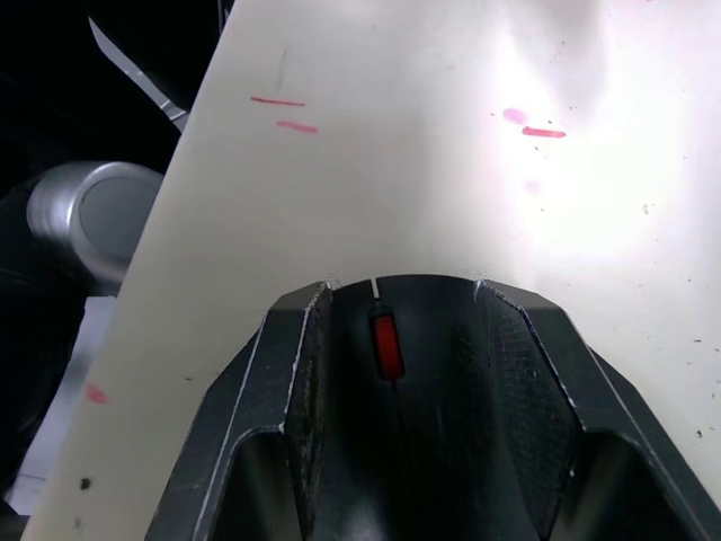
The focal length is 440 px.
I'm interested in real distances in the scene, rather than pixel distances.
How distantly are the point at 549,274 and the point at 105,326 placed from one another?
0.431 feet

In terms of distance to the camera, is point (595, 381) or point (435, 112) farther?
point (435, 112)

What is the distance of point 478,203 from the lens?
0.136 meters

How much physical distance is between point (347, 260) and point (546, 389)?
76mm

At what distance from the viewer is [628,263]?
0.407 ft

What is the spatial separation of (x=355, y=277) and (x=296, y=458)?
0.231 ft

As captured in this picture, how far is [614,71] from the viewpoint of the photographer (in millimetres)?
150

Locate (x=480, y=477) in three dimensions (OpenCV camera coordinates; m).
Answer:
(0.025, 0.043, 0.089)

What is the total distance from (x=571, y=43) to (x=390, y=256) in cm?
10.4

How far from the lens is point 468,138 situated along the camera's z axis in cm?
14.6

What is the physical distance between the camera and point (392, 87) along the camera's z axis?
15.7 cm

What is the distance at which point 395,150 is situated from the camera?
14.7 centimetres

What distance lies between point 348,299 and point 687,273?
95mm

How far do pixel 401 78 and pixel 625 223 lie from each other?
8.9 cm

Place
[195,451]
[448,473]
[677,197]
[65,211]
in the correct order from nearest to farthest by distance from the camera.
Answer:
1. [195,451]
2. [448,473]
3. [677,197]
4. [65,211]

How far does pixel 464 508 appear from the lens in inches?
3.44

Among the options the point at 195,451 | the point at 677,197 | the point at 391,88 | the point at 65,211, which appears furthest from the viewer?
the point at 65,211

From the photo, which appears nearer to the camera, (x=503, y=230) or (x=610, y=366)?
(x=610, y=366)

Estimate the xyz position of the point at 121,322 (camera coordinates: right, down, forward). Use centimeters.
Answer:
(-7.1, 1.7, 13.2)

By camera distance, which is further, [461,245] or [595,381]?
[461,245]

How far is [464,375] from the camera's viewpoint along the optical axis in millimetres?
98

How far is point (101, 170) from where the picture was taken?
0.964 feet

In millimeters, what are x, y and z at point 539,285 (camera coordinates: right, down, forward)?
(50, 5, 123)
